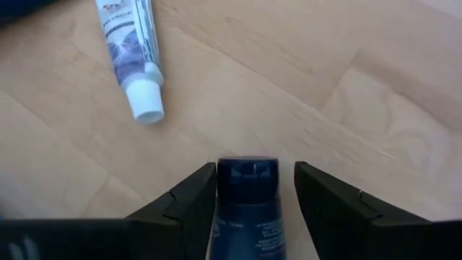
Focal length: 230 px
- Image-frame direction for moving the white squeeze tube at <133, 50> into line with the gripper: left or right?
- right
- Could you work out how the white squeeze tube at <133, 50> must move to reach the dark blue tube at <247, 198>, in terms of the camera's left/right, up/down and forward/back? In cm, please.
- 5.9 cm to the right, 7.1 cm down and 2.6 cm back
